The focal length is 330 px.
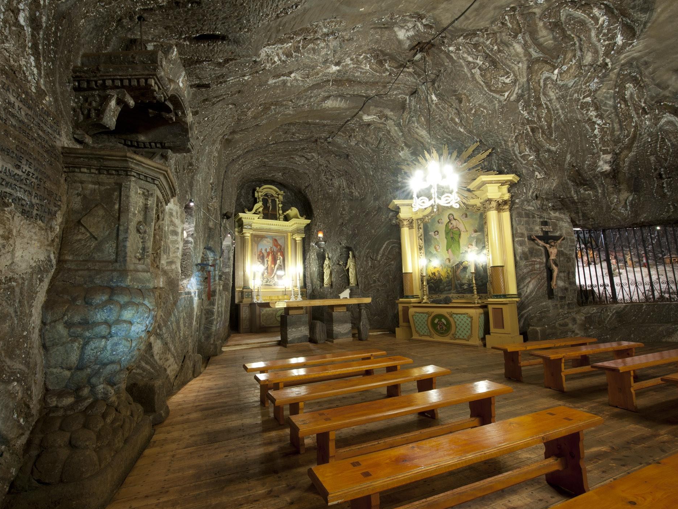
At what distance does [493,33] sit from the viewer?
17.5 ft

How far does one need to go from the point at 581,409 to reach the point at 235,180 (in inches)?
356

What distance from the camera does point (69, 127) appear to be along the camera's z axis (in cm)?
221

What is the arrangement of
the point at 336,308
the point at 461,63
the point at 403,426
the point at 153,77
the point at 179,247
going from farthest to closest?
the point at 336,308
the point at 461,63
the point at 179,247
the point at 403,426
the point at 153,77

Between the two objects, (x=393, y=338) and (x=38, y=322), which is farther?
(x=393, y=338)

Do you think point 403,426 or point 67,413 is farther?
point 403,426

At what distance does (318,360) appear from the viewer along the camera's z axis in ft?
12.2

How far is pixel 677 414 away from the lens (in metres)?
2.65

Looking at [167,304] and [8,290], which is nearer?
[8,290]

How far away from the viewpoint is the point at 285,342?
7232mm

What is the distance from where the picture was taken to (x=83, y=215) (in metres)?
2.13

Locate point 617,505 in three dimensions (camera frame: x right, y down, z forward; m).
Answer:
(0.99, 0.89, 1.14)

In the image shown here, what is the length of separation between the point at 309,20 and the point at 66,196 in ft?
12.0

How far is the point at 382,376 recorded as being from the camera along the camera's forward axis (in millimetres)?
2881

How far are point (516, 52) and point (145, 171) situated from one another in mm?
6106

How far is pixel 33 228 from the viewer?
183cm

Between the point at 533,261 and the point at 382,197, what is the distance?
4356 mm

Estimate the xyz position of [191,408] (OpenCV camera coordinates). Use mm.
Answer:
(-1442, 1515, 3258)

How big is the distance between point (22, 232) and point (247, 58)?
3.60 m

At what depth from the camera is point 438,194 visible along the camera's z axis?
8209mm

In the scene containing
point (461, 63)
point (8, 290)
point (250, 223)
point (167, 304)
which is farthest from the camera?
point (250, 223)

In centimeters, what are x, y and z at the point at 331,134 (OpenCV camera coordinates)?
(-20, -322, 883)

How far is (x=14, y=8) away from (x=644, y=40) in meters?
7.20
